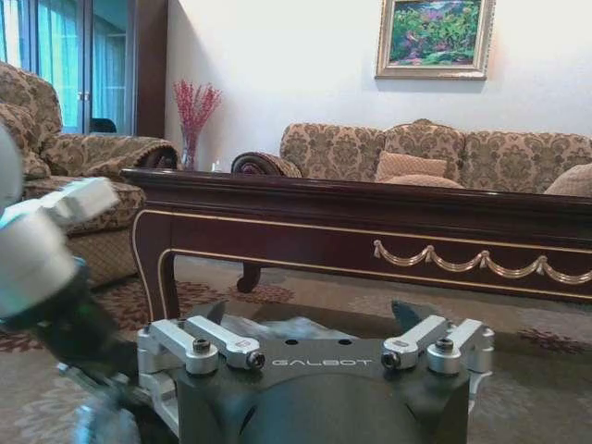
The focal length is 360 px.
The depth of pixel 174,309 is 0.97 m.
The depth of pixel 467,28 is 2.63 m.
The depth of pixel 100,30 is 2.92 m.
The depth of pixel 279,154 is 2.74 m.
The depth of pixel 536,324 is 1.48 m.
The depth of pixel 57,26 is 3.00 m.
